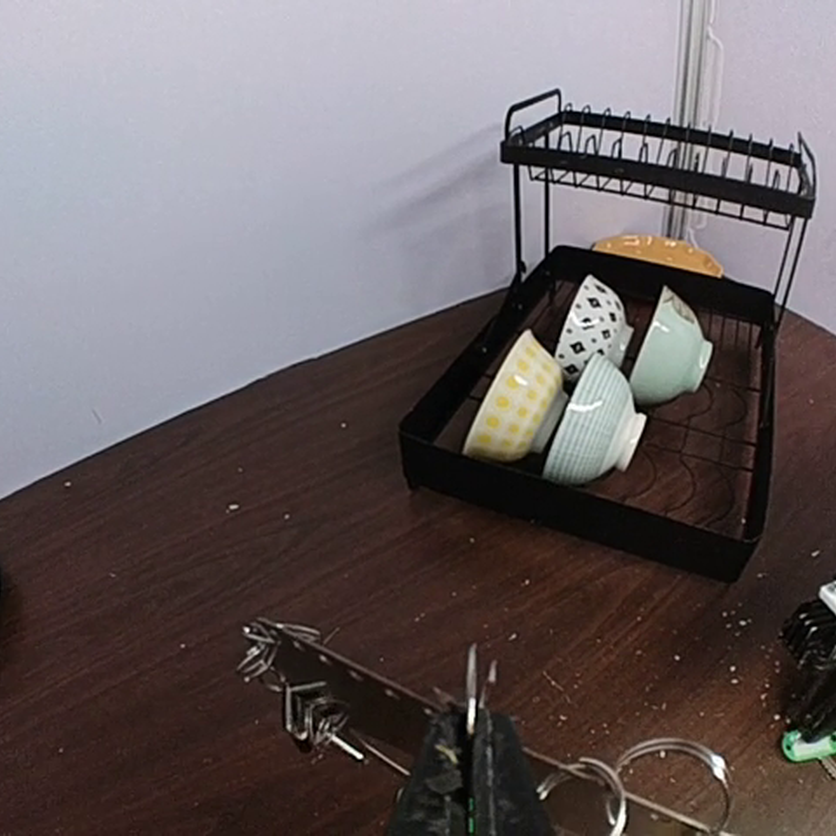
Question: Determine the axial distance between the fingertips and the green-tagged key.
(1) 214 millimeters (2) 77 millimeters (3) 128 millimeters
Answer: 3

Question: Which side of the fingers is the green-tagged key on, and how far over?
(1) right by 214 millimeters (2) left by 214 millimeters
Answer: 1

